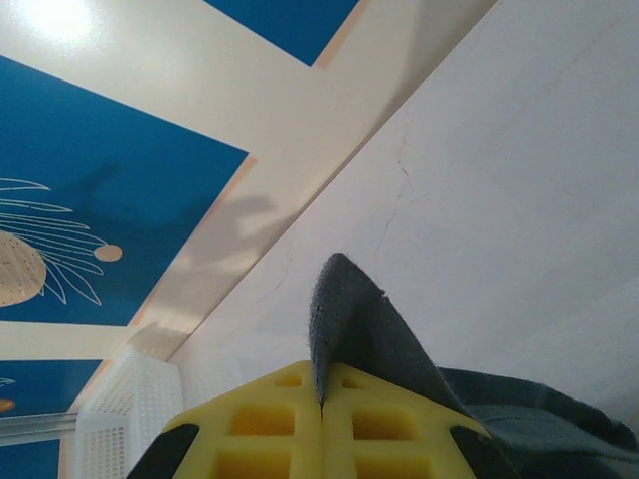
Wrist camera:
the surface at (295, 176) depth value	53.0 cm
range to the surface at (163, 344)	77.1 cm
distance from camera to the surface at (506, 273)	34.8 cm
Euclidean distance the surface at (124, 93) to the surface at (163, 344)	54.1 cm
